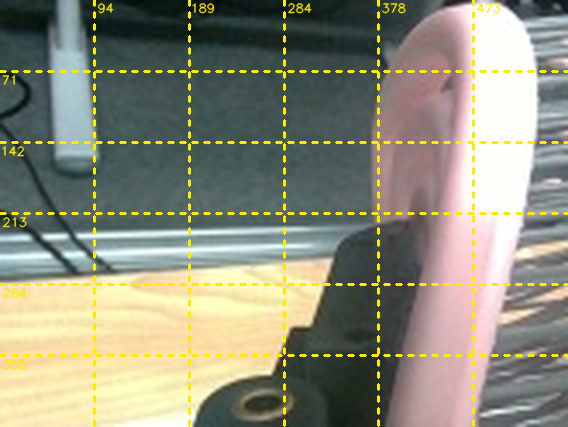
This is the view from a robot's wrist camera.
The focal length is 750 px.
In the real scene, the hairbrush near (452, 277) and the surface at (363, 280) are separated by 0.03 m, point to point.
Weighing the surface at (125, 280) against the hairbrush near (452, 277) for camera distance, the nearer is the hairbrush near (452, 277).
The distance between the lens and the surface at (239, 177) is 1.42 m.
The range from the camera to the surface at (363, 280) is 0.10 m.
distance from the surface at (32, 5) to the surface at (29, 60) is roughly 0.22 m
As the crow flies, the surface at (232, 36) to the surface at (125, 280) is 1.50 m.
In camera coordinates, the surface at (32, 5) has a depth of 1.75 m.
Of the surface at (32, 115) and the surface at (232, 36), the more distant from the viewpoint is the surface at (232, 36).
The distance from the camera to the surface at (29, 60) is 1.59 m.
